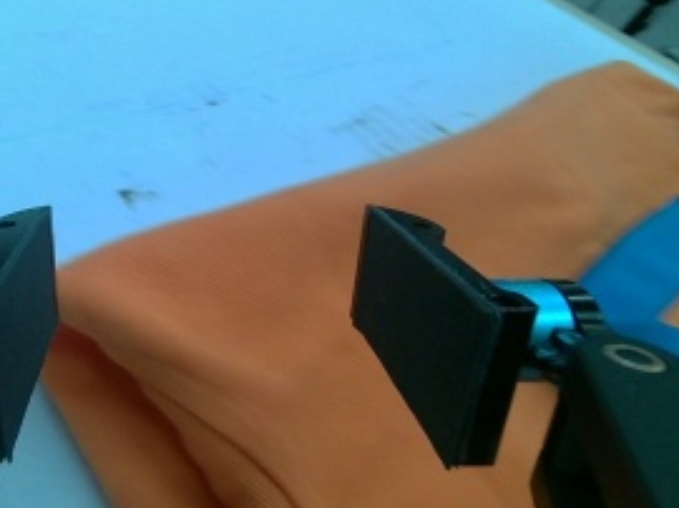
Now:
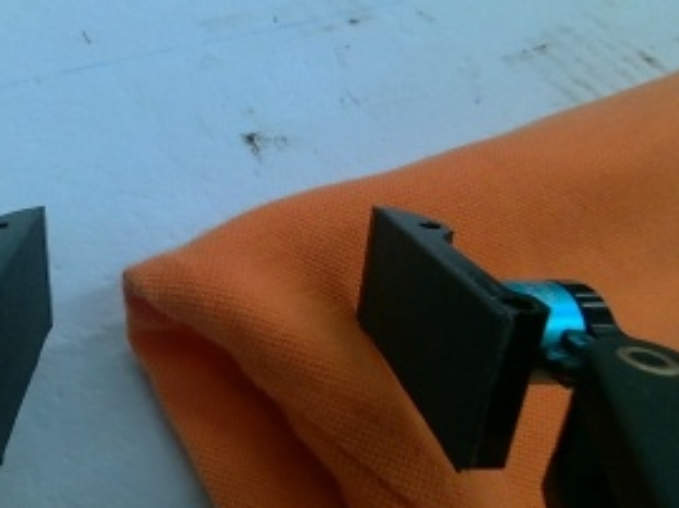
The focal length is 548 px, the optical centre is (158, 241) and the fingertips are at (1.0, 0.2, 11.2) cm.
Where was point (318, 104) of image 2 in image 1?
[181, 166]
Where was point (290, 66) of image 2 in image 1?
[159, 138]
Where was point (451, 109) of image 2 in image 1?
[287, 167]
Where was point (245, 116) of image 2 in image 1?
[121, 177]
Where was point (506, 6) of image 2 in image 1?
[335, 90]
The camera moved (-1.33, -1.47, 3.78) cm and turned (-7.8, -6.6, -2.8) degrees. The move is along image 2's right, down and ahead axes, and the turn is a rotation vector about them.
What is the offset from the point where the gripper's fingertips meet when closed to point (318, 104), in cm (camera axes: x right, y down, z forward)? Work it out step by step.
Same point in image 1: (181, 166)
Lens distortion: small
Corrected for the turn = (181, 166) rotated by (7.8, 6.6, 2.8) degrees = (252, 89)
Parallax in x = 252 − 318 = -66 px
Pixels from centre = 252 − 158 = 94 px
Depth = (focal length × move right − pixels from centre × move ahead) ÷ parallax = (548 × (-1.33) − 94 × 3.78) ÷ (-66) = (-728.84 − 355.32) ÷ (-66) = -1084.16 ÷ (-66) = 16.4 cm
Right of the camera = (x − centre x) × depth ÷ focal length = (318 − 158) × 16.4 ÷ 548 = 4.8 cm
Down from the camera = (y − centre y) × depth ÷ focal length = (104 − 241) × 16.4 ÷ 548 = -4.1 cm
From the fingertips = (right, down, depth) − fingertips = (4.8, -4.1, 16.4) − (1.0, 0.2, 11.2) = (3.8, -4.3, 5.2) cm
If I closed now, would that point be between the fingertips? no
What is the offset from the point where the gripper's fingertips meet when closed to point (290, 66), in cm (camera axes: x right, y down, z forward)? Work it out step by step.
Same point in image 1: (159, 138)
Lens distortion: small
Corrected for the turn = (159, 138) rotated by (7.8, 6.6, 2.8) degrees = (231, 59)
Parallax in x = 231 − 290 = -59 px
Pixels from centre = 231 − 158 = 73 px
Depth = (focal length × move right − pixels from centre × move ahead) ÷ parallax = (548 × (-1.33) − 73 × 3.78) ÷ (-59) = (-728.84 − 275.94) ÷ (-59) = -1004.78 ÷ (-59) = 17.0 cm
Right of the camera = (x − centre x) × depth ÷ focal length = (290 − 158) × 17.0 ÷ 548 = 4.1 cm
Down from the camera = (y − centre y) × depth ÷ focal length = (66 − 241) × 17.0 ÷ 548 = -5.4 cm
From the fingertips = (right, down, depth) − fingertips = (4.1, -5.4, 17.0) − (1.0, 0.2, 11.2) = (3.1, -5.6, 5.8) cm
If I closed now, would that point be between the fingertips? no
